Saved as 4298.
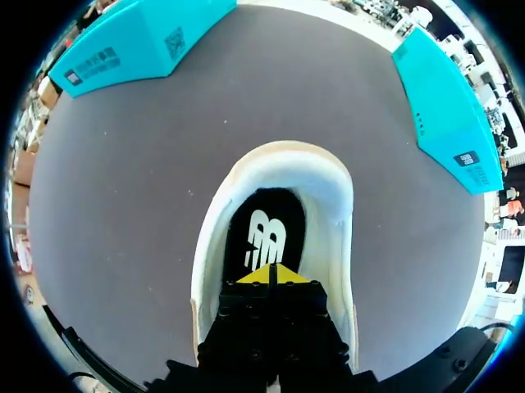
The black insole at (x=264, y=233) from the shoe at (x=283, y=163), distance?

7.9 cm

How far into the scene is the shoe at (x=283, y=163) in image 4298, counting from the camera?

5.4 cm

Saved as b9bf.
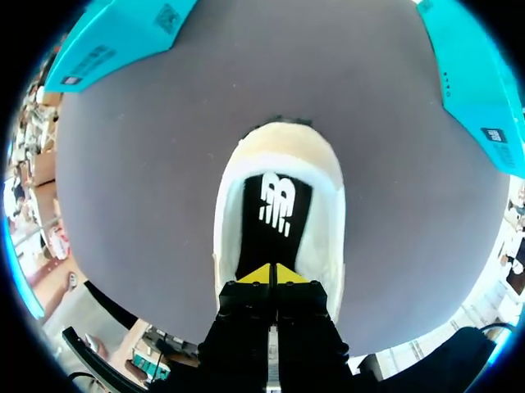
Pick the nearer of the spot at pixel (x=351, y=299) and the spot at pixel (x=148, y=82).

the spot at pixel (x=148, y=82)

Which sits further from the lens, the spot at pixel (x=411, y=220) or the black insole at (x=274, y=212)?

the spot at pixel (x=411, y=220)

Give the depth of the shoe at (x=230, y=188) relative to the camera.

9.8 cm

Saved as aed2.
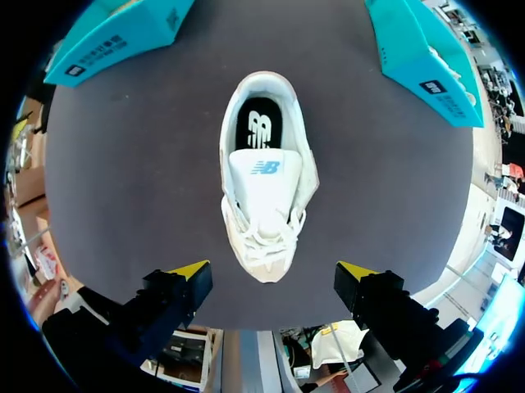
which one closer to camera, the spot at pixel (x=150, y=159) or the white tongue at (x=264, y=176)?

the white tongue at (x=264, y=176)

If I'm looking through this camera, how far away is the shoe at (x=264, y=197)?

17.6 cm

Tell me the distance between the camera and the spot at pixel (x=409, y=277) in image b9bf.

21.7 cm

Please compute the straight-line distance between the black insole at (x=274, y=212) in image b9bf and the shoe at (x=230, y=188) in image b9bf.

6.1 cm

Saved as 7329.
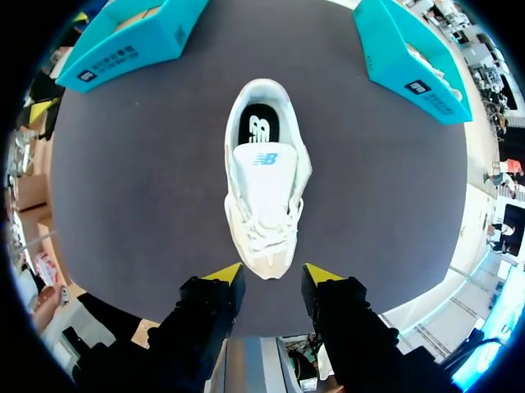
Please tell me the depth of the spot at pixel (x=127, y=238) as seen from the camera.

26.6 cm

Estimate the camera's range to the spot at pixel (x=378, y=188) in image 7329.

31.5 cm

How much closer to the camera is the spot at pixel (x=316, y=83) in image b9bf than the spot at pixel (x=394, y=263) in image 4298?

3.3 cm

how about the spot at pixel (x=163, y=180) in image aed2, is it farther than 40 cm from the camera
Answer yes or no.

no

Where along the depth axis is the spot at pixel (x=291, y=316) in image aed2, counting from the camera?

36.1 cm

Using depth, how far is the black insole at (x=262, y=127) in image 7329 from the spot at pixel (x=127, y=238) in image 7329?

35.2 cm

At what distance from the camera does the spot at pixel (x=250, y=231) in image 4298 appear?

12.2 cm

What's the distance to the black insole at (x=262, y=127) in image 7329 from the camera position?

22.9 cm

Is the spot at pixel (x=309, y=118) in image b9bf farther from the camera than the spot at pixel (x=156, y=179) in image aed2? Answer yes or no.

no

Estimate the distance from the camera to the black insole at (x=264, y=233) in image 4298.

12.4 cm

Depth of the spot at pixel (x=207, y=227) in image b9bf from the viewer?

20.4 cm

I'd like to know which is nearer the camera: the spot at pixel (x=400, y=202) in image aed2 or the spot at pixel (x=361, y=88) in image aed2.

the spot at pixel (x=361, y=88) in image aed2

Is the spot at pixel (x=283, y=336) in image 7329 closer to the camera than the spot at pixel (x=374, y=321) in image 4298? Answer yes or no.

no

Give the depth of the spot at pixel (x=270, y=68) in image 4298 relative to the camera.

18.5 cm

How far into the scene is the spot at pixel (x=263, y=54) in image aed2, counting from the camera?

20.3 cm

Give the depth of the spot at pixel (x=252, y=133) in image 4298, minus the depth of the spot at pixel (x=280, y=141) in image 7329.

-6.1 cm

